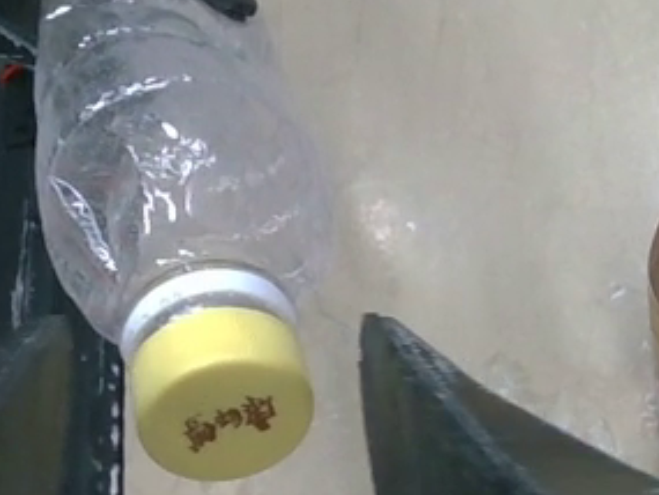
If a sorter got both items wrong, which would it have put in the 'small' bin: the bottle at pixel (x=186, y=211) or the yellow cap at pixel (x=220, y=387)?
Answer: the bottle
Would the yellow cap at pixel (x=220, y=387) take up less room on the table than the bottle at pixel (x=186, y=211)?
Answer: yes
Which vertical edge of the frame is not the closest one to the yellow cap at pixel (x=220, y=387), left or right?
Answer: right
